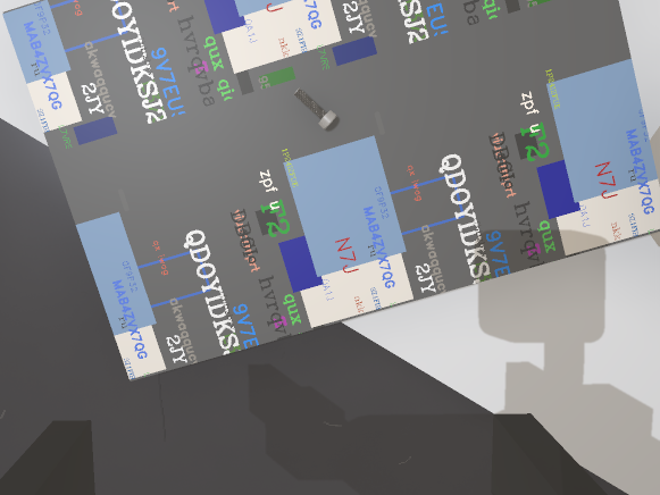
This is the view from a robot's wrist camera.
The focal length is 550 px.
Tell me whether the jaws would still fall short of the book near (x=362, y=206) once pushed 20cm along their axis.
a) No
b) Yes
a) No
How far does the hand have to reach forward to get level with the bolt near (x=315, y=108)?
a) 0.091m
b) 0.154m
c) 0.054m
a) 0.091m
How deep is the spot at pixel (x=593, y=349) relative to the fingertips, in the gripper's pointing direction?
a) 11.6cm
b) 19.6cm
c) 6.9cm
a) 11.6cm
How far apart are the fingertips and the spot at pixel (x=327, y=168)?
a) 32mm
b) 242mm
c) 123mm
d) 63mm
c) 123mm
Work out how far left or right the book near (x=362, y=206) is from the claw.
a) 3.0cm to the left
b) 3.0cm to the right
b) 3.0cm to the right
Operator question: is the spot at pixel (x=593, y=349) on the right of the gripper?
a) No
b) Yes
b) Yes
